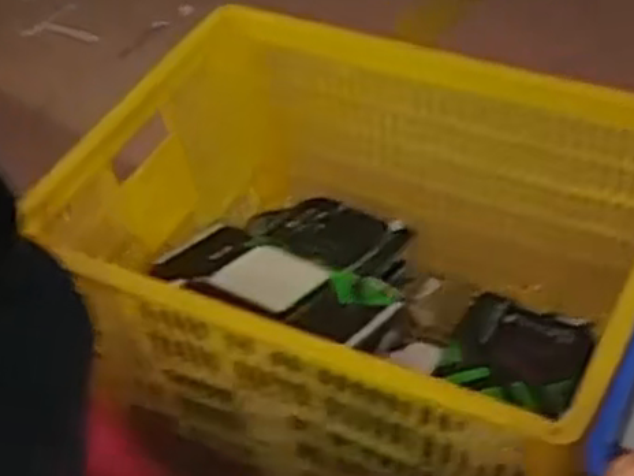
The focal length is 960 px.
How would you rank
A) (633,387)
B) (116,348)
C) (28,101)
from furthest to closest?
(28,101) > (116,348) > (633,387)

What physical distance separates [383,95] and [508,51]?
4.988 ft

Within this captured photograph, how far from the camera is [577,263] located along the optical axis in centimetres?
138.3

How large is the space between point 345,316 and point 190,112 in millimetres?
387

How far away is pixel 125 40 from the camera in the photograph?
6.795 ft

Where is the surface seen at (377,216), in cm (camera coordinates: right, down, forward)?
(9.6, -3.3, 148.9)

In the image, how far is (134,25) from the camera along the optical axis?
2.10 m

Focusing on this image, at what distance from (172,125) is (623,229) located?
0.67 m

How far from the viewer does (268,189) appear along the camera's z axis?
1.51 metres

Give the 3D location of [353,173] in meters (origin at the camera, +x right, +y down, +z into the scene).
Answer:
(0.056, -0.097, 1.442)

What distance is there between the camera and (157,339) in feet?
3.66

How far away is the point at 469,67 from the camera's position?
1.23 metres

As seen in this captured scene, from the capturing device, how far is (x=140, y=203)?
1.29m

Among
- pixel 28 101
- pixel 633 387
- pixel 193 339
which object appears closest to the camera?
pixel 633 387

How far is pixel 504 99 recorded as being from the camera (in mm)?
1234

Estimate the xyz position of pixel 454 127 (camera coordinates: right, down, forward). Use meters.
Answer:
(0.183, -0.145, 1.263)

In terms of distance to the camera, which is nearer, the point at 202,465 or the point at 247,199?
the point at 202,465

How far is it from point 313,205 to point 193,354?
486mm

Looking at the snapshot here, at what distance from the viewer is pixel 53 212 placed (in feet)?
3.85

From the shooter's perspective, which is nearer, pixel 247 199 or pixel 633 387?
pixel 633 387

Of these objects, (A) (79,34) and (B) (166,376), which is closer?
(B) (166,376)

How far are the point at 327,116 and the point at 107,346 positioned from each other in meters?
0.47

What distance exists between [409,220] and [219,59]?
1.203ft
